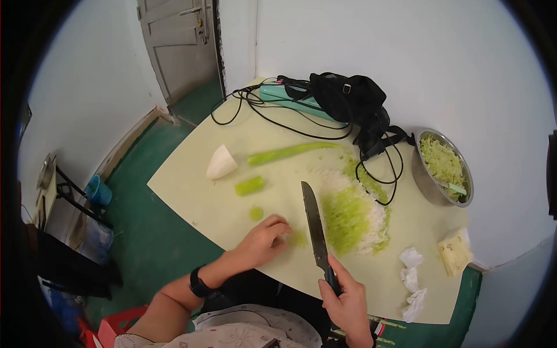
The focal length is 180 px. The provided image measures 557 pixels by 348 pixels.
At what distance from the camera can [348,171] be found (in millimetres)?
447

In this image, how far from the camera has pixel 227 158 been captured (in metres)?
0.379

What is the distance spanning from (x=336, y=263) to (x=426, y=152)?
0.471 meters

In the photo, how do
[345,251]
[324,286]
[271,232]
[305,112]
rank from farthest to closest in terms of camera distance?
1. [305,112]
2. [345,251]
3. [271,232]
4. [324,286]

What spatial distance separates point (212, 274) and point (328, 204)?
0.281 meters

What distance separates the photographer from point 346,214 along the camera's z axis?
359 millimetres

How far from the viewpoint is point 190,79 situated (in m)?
0.850

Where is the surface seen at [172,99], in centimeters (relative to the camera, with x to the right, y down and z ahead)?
(-99.7, -64.1, 116.9)

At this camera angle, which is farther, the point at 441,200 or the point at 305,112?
the point at 305,112

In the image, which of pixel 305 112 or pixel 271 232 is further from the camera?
pixel 305 112

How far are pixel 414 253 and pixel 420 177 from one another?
212 mm

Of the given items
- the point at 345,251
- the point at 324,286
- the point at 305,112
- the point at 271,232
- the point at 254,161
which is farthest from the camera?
the point at 305,112

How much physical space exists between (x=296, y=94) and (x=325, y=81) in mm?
183

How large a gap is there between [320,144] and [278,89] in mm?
233

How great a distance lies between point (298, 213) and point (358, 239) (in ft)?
0.473

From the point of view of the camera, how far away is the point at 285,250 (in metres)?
0.345

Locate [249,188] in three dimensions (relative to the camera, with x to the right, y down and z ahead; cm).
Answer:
(-8.7, 2.9, 37.6)

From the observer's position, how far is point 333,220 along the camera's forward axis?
1.212 ft

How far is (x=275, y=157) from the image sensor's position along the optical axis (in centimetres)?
44.2

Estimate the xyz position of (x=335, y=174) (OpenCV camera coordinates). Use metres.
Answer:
(0.109, -0.003, 0.421)

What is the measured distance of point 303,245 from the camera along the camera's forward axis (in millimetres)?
350

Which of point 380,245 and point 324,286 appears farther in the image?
point 380,245

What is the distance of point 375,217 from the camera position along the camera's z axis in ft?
1.139
